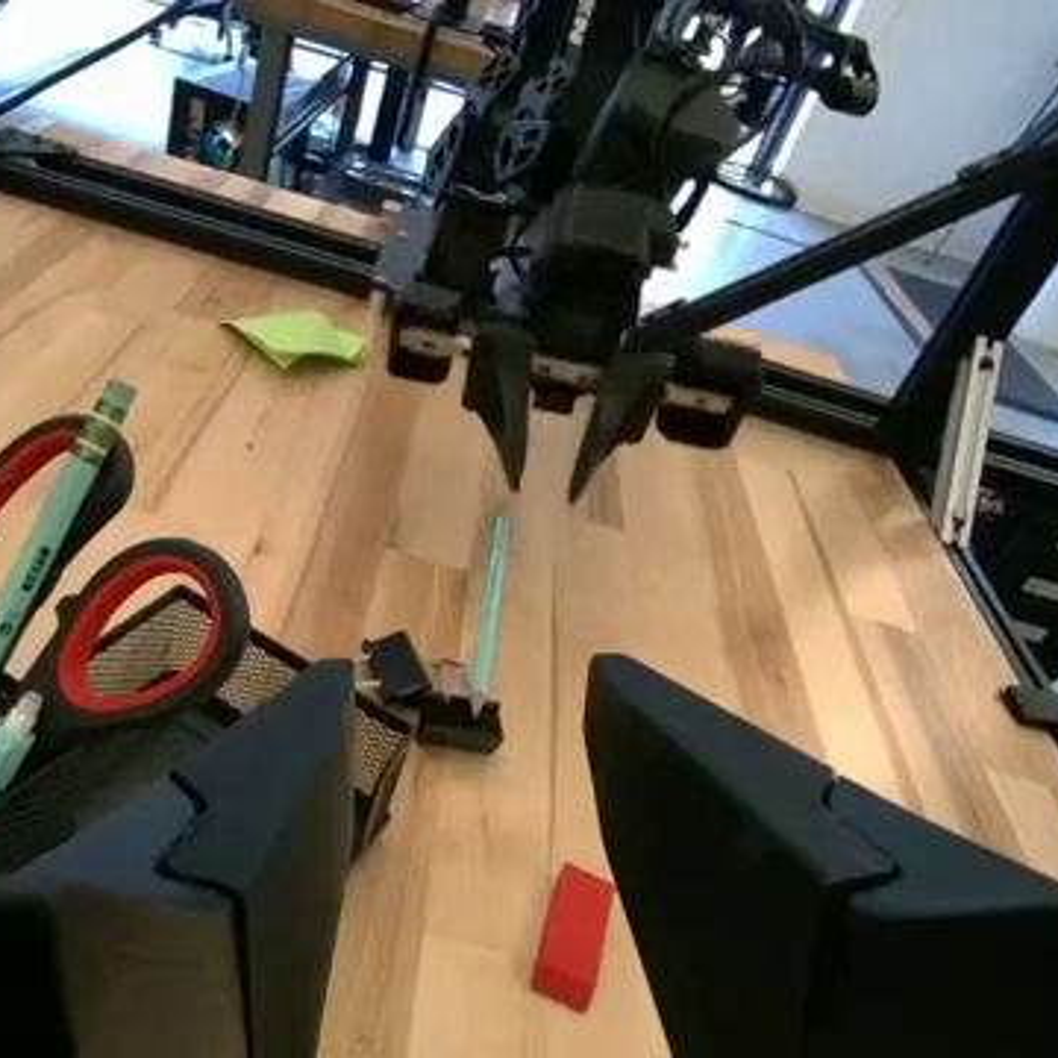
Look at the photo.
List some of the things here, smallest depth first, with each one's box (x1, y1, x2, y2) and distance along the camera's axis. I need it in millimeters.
1. red block: [532, 864, 614, 1011], 316 mm
2. green sticky note: [223, 312, 364, 370], 615 mm

